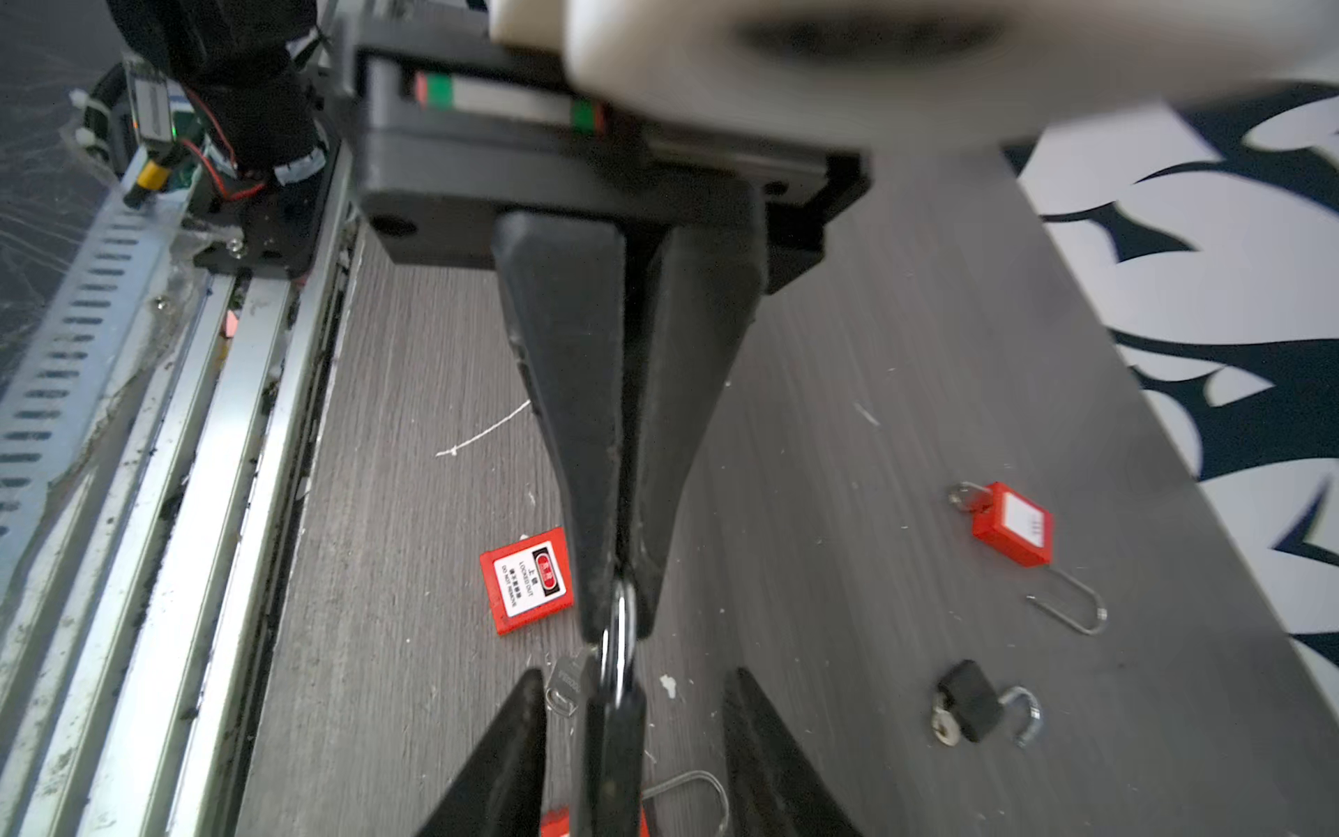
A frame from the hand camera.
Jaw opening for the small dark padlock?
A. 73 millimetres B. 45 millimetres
B
